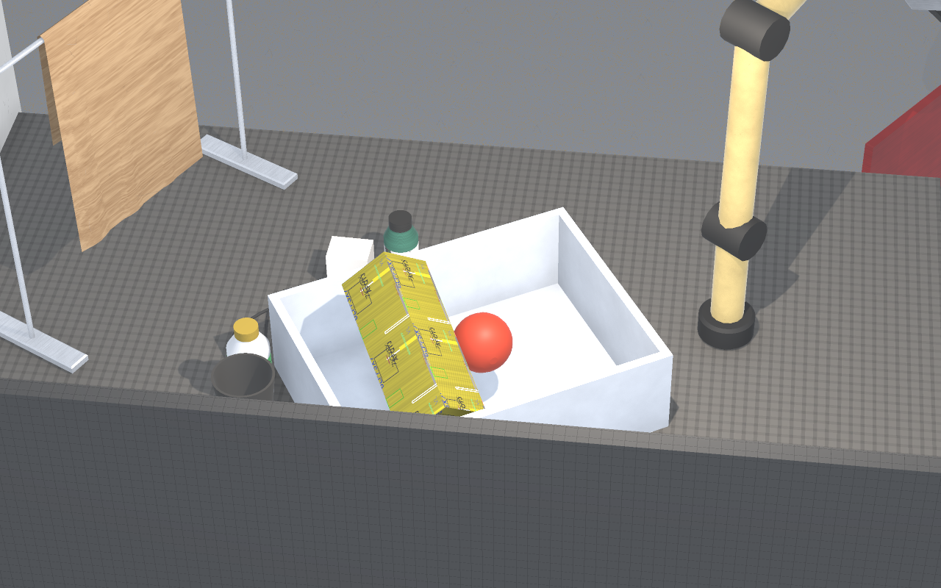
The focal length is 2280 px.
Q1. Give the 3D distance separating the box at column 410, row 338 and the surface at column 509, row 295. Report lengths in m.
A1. 0.32

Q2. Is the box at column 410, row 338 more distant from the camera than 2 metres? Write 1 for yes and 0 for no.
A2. 1

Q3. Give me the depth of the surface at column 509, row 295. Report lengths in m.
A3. 2.94

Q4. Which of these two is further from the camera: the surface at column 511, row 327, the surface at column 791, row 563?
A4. surface at column 511, row 327

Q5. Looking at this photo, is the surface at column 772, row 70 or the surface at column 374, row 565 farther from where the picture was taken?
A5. surface at column 772, row 70

